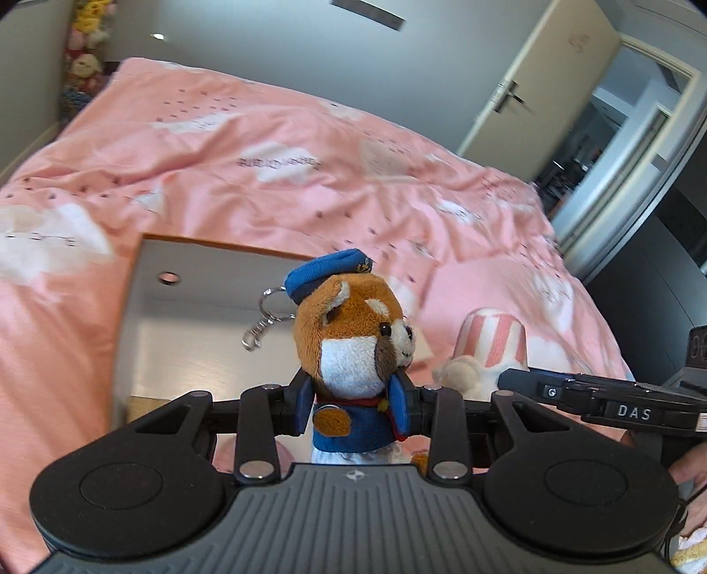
Operator: Depth estimate for the spot at pixel (576, 163), please. Use cm. Format: JSON
Robot: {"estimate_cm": 369}
Operator: Given the spot at pixel (390, 383) and the spot at pixel (194, 506), return the one closer to the camera. Format: JSON
Robot: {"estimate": "spot at pixel (194, 506)"}
Operator: What is the depth value of the spot at pixel (310, 14) in cm? Format: JSON
Robot: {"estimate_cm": 126}
Operator: Give me the range from the camera to the spot at pixel (185, 41). Use cm. Format: JSON
Robot: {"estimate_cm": 120}
Operator: how about the spot at pixel (391, 350), is it farther than 8.4 cm from the camera
Format: JSON
Robot: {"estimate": true}
Operator: What is the direct line distance between the spot at pixel (185, 41) and the spot at pixel (458, 83) in cm? Format: JSON
Robot: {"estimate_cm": 163}
Operator: How far does the camera sit from the spot at pixel (458, 83) in cm? Format: JSON
Robot: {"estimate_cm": 166}
Operator: How far is the spot at pixel (390, 383) to the spot at pixel (310, 14) in cm? Format: JSON
Robot: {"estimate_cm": 192}
